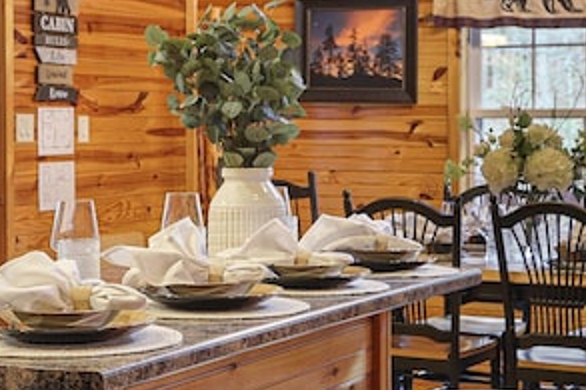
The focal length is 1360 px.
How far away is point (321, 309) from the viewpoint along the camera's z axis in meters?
2.53

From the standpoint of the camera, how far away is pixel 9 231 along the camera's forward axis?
5.88m

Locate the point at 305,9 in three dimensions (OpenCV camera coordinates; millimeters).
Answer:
(62, -964, 7061)

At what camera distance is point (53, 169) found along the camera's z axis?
20.3ft

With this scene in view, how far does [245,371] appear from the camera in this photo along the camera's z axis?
9.16ft

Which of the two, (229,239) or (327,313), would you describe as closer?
(327,313)

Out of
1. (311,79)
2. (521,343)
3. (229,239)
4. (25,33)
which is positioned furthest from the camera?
(311,79)

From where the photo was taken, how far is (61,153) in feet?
20.6

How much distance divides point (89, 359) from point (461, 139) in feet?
16.6

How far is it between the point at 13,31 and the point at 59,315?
410 centimetres

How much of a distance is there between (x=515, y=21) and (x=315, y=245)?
12.7ft

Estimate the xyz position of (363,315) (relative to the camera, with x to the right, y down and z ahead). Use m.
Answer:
(0.14, 0.23, 2.68)

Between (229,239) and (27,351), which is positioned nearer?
(27,351)

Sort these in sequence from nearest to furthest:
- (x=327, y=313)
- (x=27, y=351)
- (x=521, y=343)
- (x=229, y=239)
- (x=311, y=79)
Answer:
(x=27, y=351) → (x=327, y=313) → (x=229, y=239) → (x=521, y=343) → (x=311, y=79)

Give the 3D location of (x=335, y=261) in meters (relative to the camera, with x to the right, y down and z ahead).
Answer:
(0.09, 0.14, 2.81)

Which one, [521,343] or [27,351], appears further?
[521,343]

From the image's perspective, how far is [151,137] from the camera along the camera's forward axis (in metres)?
7.05

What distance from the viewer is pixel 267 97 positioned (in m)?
2.95

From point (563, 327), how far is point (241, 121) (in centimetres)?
236

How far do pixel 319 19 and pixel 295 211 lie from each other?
39.4 inches

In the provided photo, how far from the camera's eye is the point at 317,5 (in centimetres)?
704

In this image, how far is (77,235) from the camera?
7.91ft

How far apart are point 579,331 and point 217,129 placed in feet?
8.29
